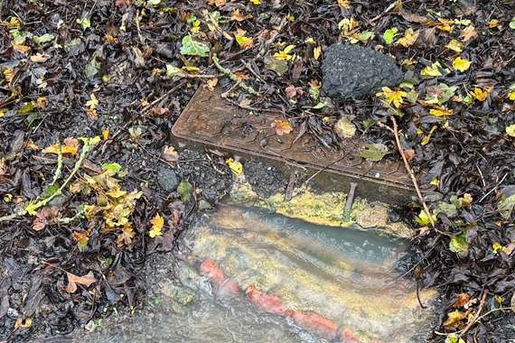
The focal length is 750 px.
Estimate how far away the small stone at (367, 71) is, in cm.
340.8
